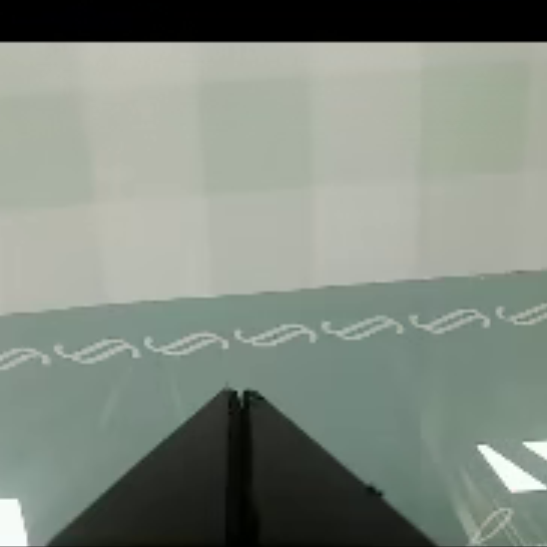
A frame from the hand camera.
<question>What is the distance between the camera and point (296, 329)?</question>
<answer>0.284 m</answer>
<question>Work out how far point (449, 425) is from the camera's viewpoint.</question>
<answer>0.302 m</answer>
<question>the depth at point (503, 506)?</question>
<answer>0.312 m</answer>
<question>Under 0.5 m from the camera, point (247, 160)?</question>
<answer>Yes</answer>
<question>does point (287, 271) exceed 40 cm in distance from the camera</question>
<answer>No</answer>
